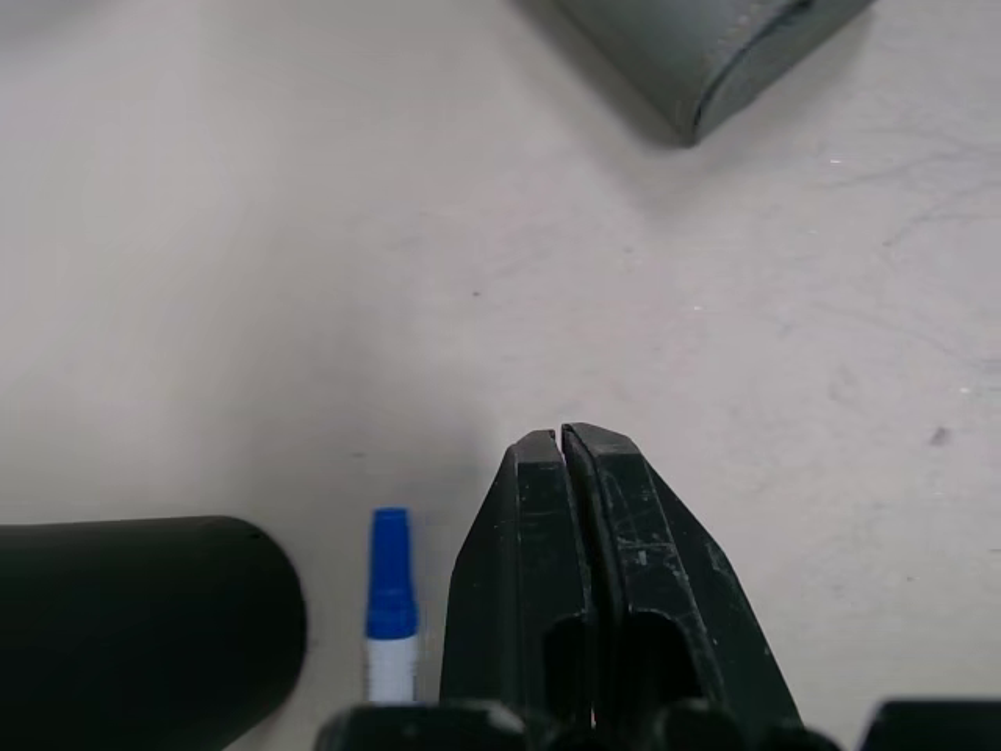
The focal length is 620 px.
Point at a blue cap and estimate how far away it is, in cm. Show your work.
Pixel: (391, 618)
Endpoints: (391, 509), (391, 639)
Size in pixels = 639 − 509 = 130 px
Actual size ≈ 2.8 cm
Distance = focal length × actual size / size in pixels = 620 × 2.8 / 130 = 13.4 cm
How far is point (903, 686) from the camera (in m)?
0.128
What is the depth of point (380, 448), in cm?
15.9
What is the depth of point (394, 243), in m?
0.164
